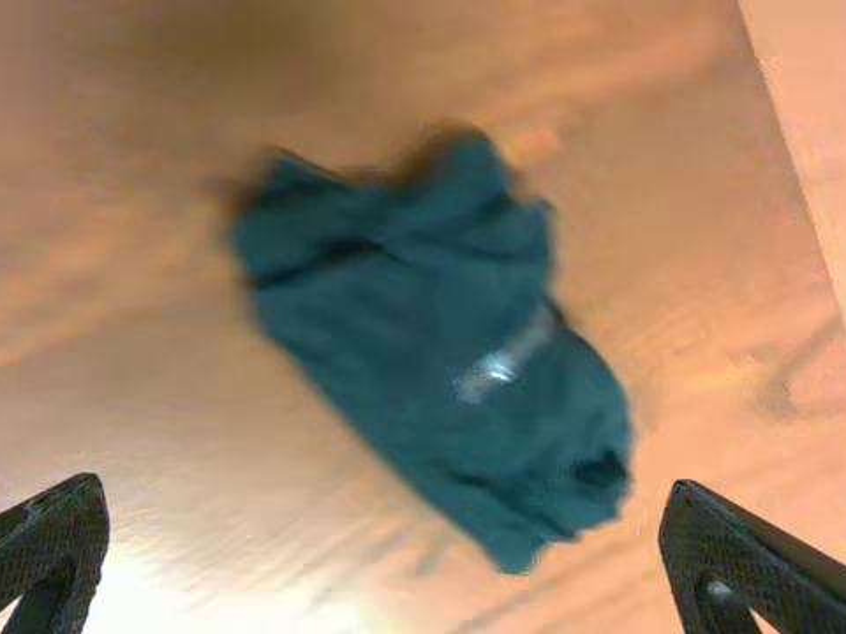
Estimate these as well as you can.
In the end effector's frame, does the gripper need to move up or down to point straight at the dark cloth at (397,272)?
Move the gripper down.
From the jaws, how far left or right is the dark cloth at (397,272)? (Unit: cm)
Roughly 0.6 centimeters right.
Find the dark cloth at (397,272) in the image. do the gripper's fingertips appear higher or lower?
In the image, the gripper's fingertips appear lower than the dark cloth at (397,272).
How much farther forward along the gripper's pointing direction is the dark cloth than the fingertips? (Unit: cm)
Estimated 20.1 centimeters.
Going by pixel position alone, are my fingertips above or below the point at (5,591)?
In the frame, the fingertips are above the point at (5,591).
